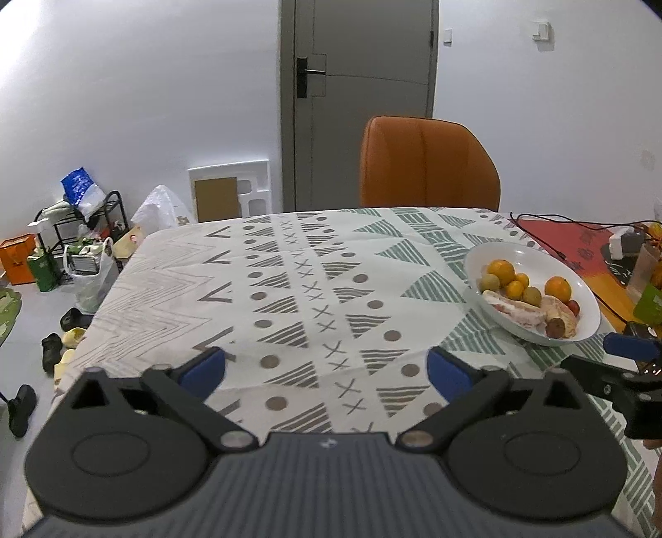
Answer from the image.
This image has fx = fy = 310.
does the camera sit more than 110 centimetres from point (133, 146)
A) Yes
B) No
A) Yes
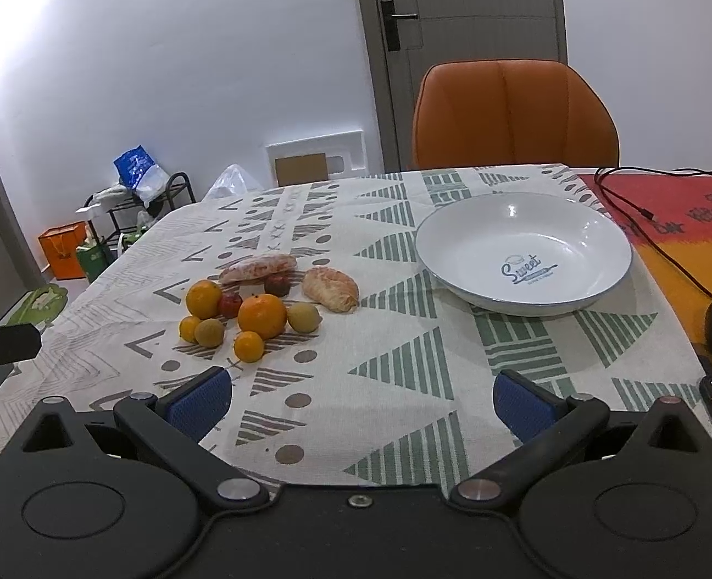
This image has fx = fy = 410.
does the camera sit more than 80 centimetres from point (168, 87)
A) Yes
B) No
A) Yes
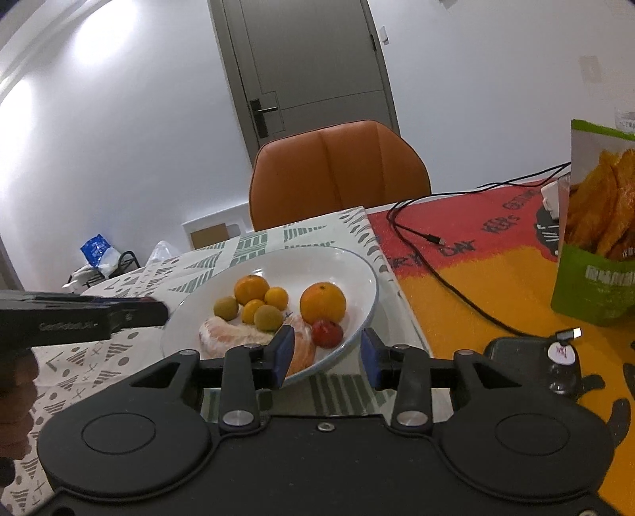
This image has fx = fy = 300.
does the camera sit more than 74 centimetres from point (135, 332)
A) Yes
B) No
B) No
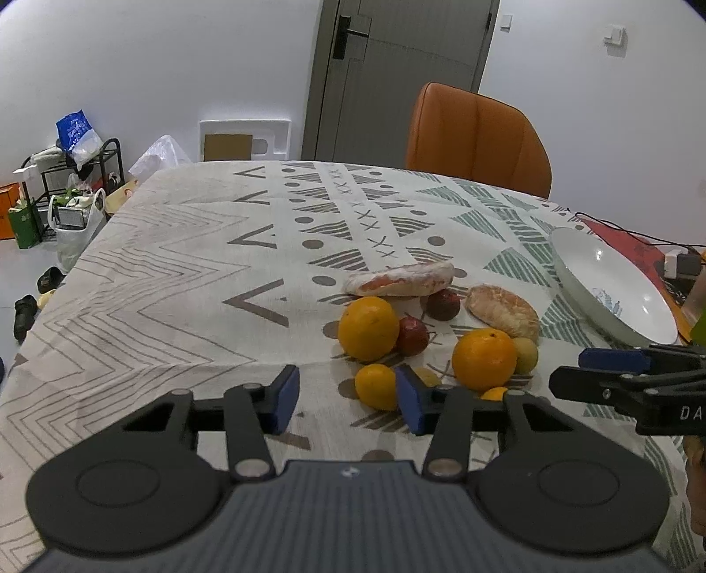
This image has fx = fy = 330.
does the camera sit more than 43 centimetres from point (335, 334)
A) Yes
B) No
B) No
